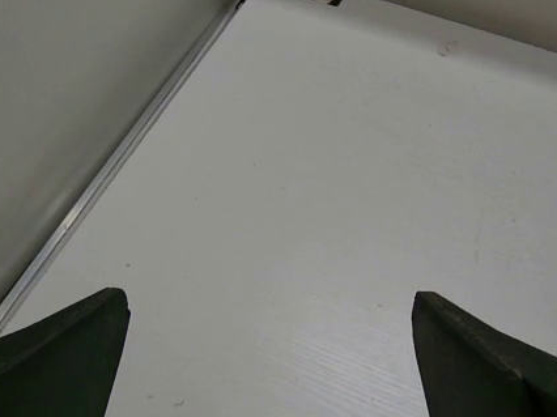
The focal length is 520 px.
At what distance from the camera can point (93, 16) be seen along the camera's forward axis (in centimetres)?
51.2

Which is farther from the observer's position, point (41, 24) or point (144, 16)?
point (144, 16)

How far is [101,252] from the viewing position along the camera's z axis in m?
0.501

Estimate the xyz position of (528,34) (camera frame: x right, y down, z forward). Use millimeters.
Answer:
(315, -218, 652)

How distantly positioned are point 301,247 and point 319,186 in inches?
2.93

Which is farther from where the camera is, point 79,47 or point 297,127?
point 297,127

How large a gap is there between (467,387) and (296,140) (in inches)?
18.97

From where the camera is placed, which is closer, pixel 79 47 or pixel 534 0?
pixel 79 47

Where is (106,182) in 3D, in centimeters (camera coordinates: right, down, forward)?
(-18.4, -2.7, 55.6)

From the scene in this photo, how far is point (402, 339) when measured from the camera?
0.452 m

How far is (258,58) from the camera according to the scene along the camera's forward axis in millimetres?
636

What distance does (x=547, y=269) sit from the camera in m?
0.484

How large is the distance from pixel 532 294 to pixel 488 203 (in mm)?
103

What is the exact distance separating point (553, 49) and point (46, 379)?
714 millimetres

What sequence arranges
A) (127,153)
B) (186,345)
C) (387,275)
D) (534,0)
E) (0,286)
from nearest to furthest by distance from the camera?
(186,345) → (387,275) → (0,286) → (127,153) → (534,0)

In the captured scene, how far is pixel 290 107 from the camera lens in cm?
59.4

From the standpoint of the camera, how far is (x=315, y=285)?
48.0 cm

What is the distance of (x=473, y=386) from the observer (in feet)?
0.315

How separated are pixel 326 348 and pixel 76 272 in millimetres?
248

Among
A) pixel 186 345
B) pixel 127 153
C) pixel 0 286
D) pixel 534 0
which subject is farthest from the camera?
pixel 534 0

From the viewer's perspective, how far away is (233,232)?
510mm

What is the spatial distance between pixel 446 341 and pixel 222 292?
1.242ft

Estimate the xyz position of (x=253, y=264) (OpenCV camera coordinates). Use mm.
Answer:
(-24, 54, 492)
